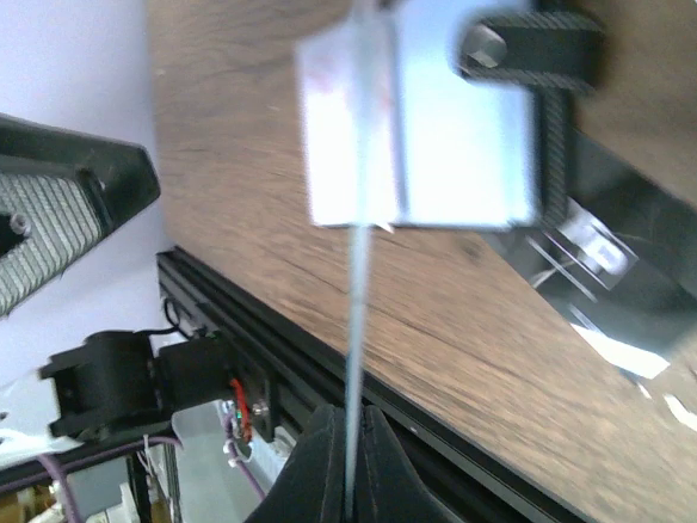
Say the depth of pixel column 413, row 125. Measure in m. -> 0.201 m
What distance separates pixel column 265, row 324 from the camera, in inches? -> 15.6 in
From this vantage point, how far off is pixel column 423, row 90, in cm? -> 19.3 cm
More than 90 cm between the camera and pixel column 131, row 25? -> Nope
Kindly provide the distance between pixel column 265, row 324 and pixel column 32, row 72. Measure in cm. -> 45.8 cm
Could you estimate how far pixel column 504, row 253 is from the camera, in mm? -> 186 mm
